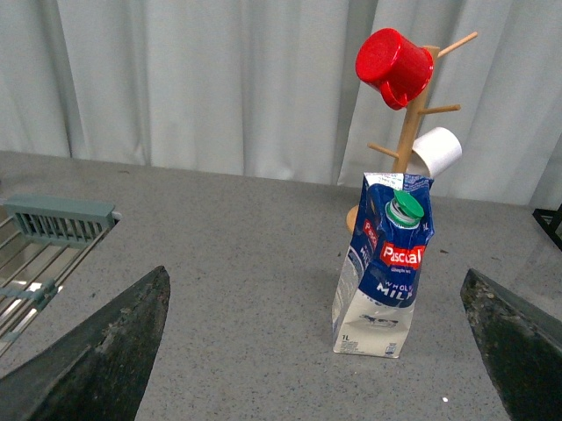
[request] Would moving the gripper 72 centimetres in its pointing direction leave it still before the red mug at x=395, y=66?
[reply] No.
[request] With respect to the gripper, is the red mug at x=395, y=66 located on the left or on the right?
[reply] right
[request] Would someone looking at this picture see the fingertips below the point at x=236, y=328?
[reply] No.
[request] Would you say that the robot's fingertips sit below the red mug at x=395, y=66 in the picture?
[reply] Yes.
